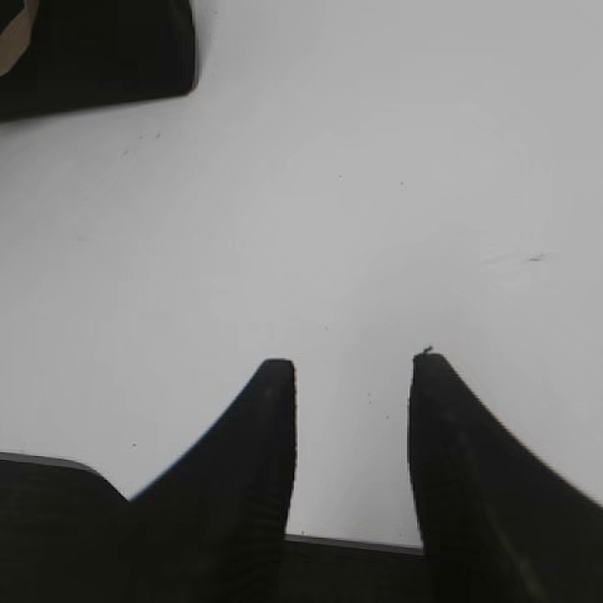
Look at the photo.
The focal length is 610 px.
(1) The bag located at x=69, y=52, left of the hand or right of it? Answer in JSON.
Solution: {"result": "left"}
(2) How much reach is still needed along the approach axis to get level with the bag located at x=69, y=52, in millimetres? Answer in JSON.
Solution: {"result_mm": 357}
